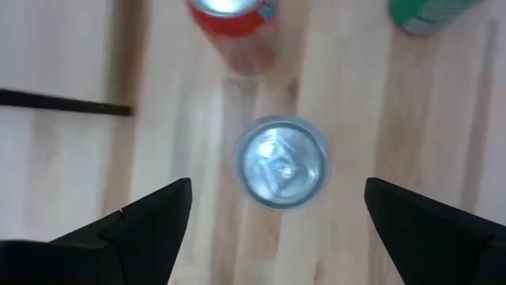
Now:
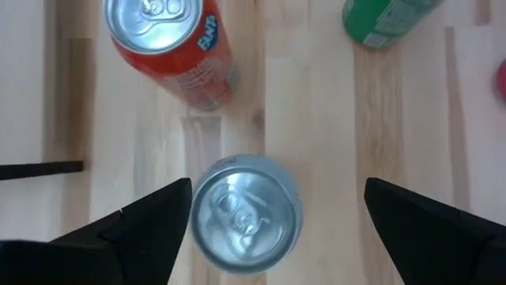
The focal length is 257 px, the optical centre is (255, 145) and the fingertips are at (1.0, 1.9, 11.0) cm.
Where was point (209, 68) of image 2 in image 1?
[262, 35]
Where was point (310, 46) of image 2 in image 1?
[352, 24]
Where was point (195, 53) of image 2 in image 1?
[255, 19]
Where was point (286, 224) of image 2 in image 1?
[316, 174]
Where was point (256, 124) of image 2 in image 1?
[290, 93]
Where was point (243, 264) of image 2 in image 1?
[274, 201]
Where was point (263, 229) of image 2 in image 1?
[297, 175]
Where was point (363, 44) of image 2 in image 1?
[404, 29]
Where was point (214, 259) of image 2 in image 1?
[252, 193]
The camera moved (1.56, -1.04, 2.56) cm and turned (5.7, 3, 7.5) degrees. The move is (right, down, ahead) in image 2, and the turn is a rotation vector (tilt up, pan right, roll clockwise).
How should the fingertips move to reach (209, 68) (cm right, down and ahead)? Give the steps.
Match in image 1: (262, 35)
Lens distortion: small
With the camera's turn undone = (262, 35) rotated by (-5.7, -3, -7.5) degrees = (236, 65)
Parallax in x = 236 - 209 = 27 px
Pixels from centre = 236 - 255 = -19 px
Depth = (focal length * move right - pixels from centre * move ahead) / parallax = (257 * 1.56 - (-19) * 2.56) / 27 = (400.92 - (-48.64)) / 27 = 449.56 / 27 = 16.7 cm
Right of the camera = (x - centre x) * depth / focal length = (209 - 255) * 16.7 / 257 = -3.0 cm
Down from the camera = (y - centre y) * depth / focal length = (68 - 145) * 16.7 / 257 = -5.0 cm
From the fingertips = (right, down, depth) - fingertips = (-3.0, -5.0, 16.7) - (1.0, 1.9, 11.0) = (-4.0, -6.9, 5.7) cm
If I closed now, would that point be between the fingertips? no
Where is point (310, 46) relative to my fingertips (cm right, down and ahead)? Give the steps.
Match in image 1: (352, 24)
Lens distortion: small
With the camera's turn undone = (352, 24) rotated by (-5.7, -3, -7.5) degrees = (319, 46)
Parallax in x = 319 - 310 = 9 px, too small to triangulate
Estimated depth ≈ 25.5 cm
Right of the camera = (x - centre x) * depth / focal length = (310 - 255) * 25.5 / 257 = 5.5 cm
Down from the camera = (y - centre y) * depth / focal length = (46 - 145) * 25.5 / 257 = -9.8 cm
From the fingertips = (right, down, depth) - fingertips = (5.5, -9.8, 25.5) - (1.0, 1.9, 11.0) = (4.5, -11.7, 14.5) cm
If I closed now, would that point be between the fingertips? no
